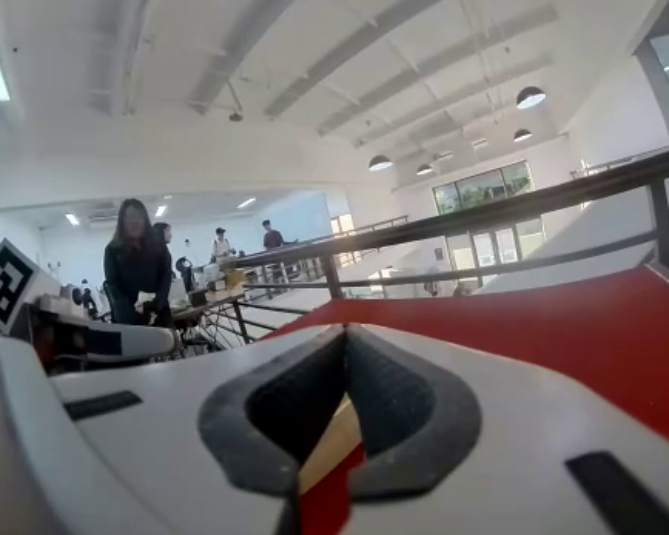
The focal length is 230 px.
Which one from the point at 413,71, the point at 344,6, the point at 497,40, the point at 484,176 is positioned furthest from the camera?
the point at 484,176

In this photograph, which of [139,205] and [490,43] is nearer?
[139,205]

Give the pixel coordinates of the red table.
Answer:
(649, 361)

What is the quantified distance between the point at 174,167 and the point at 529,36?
6742 mm

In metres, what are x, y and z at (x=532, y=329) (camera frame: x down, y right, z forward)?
(0.161, 0.433, 0.432)

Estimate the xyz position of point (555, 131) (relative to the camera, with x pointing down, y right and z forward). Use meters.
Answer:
(-3.058, 5.614, 3.742)

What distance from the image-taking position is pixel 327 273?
1279 mm

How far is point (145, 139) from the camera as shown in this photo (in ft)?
9.043

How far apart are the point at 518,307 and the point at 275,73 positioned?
438.5 centimetres

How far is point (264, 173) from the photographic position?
4382mm

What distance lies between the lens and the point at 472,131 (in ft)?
16.924

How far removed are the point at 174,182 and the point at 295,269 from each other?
2.951m

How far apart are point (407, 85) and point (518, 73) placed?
2.635 metres

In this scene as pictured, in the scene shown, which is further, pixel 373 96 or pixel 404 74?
pixel 373 96

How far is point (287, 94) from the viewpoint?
12.027ft

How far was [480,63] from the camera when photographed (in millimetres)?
2993

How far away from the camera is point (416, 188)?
6137 millimetres

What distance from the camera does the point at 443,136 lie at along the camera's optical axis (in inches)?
214.54
